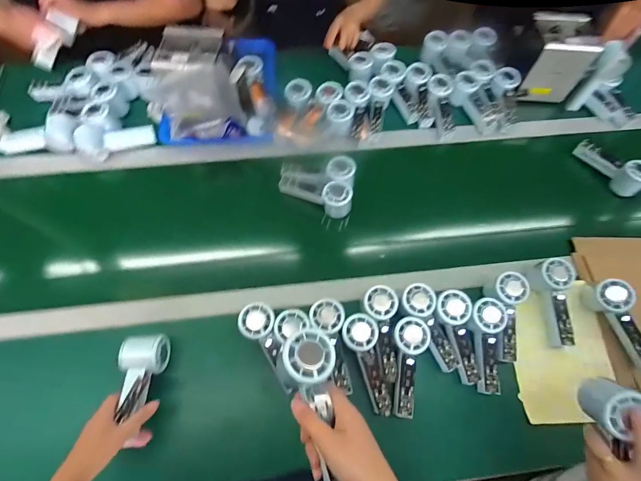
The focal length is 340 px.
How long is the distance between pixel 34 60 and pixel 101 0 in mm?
216

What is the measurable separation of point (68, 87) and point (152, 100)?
172mm

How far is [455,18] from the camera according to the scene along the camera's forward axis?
141.7 centimetres

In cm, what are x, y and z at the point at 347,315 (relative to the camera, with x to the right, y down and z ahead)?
(4.5, 12.3, 56.6)

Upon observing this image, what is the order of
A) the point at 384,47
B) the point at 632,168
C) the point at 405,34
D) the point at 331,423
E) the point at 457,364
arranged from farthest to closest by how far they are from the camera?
the point at 405,34 → the point at 384,47 → the point at 632,168 → the point at 457,364 → the point at 331,423

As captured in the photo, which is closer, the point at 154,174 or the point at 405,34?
the point at 154,174

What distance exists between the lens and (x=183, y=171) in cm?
103.6

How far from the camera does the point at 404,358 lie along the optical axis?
55.6 cm

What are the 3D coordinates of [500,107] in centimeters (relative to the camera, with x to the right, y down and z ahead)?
(40.9, -30.3, 78.2)

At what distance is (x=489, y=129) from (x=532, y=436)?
1.982ft

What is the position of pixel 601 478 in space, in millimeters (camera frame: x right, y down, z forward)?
(338, 286, 413)

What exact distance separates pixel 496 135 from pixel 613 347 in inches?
18.87

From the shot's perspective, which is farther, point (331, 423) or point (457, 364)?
point (457, 364)

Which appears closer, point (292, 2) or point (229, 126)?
point (229, 126)

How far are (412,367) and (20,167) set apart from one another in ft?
2.887

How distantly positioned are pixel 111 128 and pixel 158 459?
0.660m

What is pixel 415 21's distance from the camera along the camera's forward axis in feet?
5.028

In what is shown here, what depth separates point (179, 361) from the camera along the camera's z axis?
645 mm

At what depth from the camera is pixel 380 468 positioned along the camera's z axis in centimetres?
32.9

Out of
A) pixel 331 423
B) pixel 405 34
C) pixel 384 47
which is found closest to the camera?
pixel 331 423

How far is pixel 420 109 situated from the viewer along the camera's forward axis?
0.773 m

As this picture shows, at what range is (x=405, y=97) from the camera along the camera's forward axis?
79.9 cm

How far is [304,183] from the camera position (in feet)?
2.293
